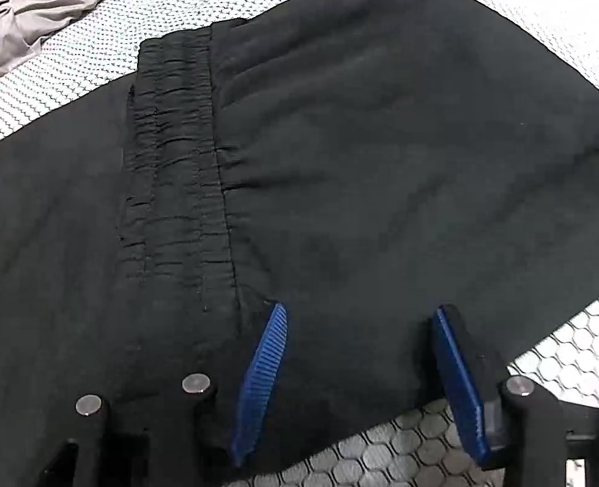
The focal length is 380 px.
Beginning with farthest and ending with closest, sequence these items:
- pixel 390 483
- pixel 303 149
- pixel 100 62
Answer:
pixel 100 62 > pixel 303 149 > pixel 390 483

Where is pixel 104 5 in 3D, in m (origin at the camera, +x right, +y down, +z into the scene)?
(-0.258, -0.284, 0.361)

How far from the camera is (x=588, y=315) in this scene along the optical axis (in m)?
0.11

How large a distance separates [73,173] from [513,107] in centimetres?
24.4

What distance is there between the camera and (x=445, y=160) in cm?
15.1

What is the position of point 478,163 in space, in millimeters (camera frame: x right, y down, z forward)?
(76, -34, 149)

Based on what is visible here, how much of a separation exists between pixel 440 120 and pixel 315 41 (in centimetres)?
10.1

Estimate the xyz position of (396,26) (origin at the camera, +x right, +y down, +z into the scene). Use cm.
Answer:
(5.9, -14.0, 21.1)

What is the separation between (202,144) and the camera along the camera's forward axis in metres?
0.18

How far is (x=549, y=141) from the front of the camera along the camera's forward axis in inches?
6.09

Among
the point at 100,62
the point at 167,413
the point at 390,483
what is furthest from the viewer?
the point at 100,62

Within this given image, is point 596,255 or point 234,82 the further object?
point 234,82

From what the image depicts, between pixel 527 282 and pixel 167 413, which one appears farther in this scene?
pixel 527 282

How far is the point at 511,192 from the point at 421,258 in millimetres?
54

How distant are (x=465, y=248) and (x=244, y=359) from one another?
0.09 meters

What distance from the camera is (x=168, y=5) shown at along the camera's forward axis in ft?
1.08

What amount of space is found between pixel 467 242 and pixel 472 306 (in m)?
0.03

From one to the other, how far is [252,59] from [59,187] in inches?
5.36

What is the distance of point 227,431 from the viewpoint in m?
0.07

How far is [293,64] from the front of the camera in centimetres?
20.3

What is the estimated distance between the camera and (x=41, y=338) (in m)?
0.13

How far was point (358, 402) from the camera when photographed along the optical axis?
0.351ft

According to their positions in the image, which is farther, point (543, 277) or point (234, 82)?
point (234, 82)
